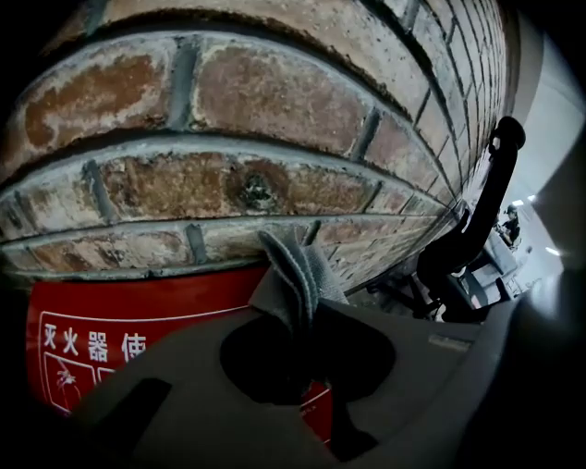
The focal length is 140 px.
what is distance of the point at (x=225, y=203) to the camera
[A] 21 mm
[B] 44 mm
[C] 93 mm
C
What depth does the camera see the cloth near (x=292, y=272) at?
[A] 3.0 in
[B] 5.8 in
A
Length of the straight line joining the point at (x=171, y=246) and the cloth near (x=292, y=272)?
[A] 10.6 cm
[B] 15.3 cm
A
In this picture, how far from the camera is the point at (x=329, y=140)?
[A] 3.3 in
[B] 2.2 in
A
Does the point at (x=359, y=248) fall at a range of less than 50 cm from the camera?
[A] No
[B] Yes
B
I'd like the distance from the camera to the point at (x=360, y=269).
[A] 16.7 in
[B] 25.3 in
A
